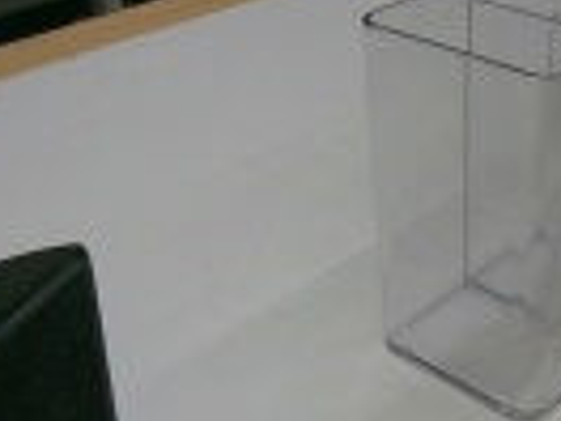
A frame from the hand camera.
The depth of the spot at pixel (507, 299) is 232 millimeters.
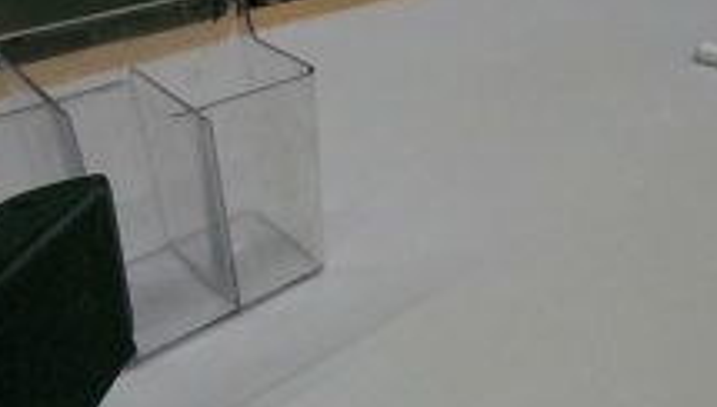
The depth of the spot at pixel (531, 215) is 329 millimeters.
